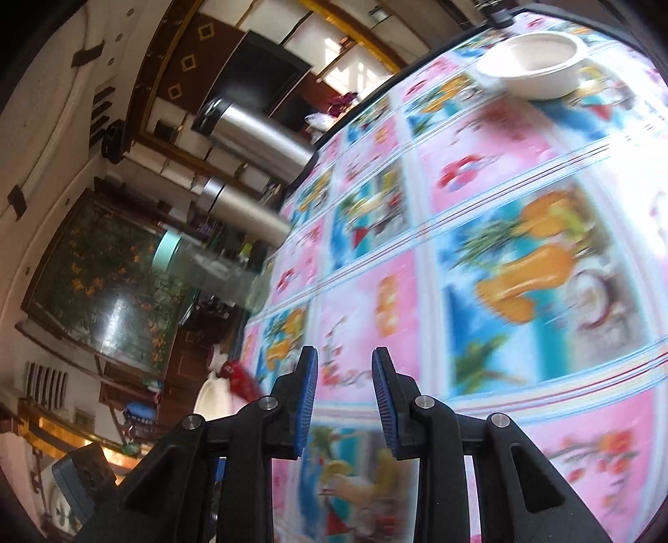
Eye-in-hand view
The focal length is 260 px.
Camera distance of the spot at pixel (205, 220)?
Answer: About 326.4 cm.
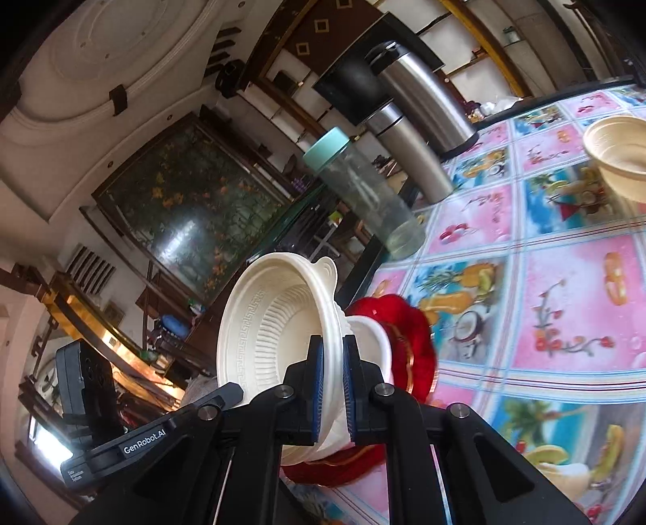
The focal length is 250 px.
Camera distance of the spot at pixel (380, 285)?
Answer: About 36.0 cm.
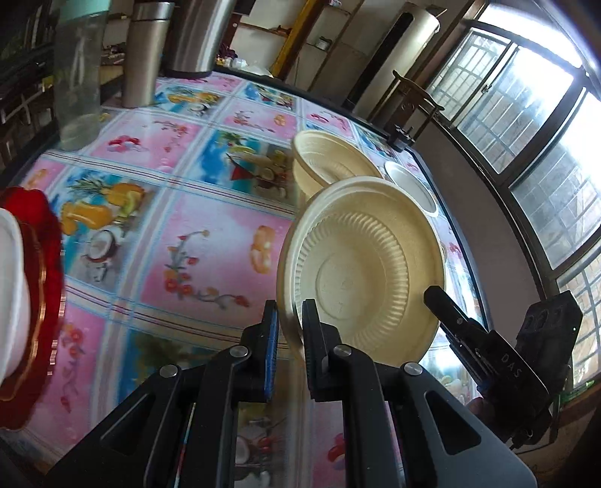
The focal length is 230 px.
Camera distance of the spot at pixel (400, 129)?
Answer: About 57.7 cm.
